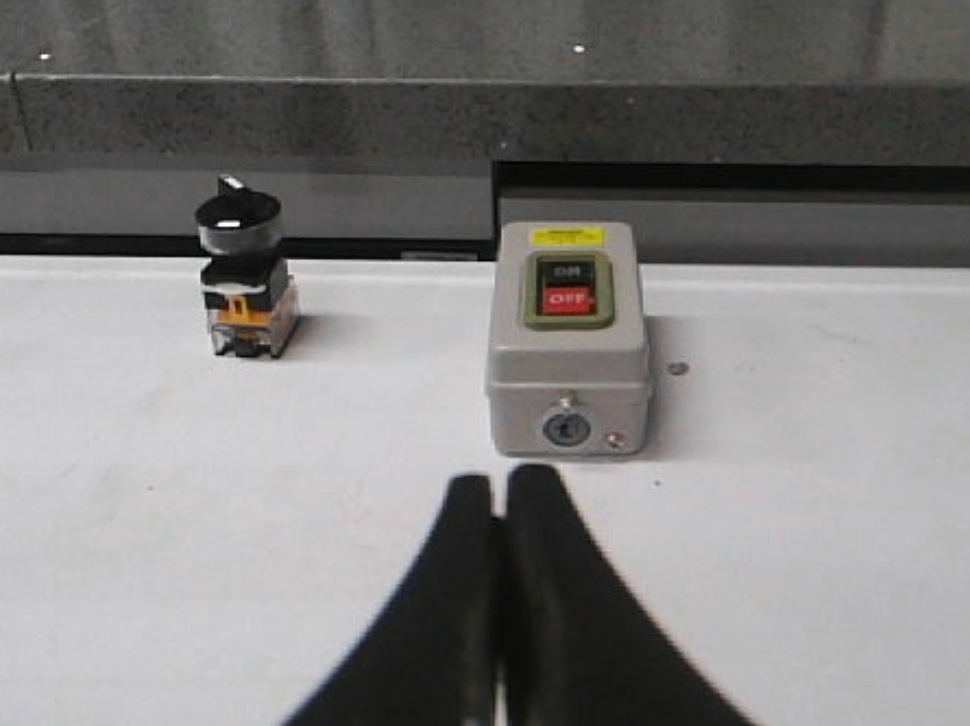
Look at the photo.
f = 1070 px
The real width of the grey switch box at [567, 382] is roughly 5 centimeters.
The grey switch box at [567, 382] has a depth from the camera of 38 centimeters.
